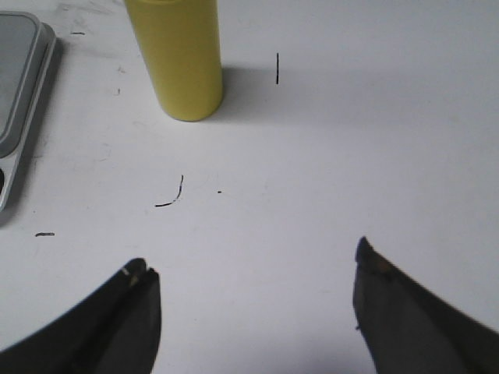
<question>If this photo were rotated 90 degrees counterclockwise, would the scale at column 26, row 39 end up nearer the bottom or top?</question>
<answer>bottom</answer>
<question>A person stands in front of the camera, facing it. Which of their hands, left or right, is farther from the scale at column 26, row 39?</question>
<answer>left</answer>
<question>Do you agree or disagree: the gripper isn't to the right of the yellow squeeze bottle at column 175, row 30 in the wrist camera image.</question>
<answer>disagree</answer>
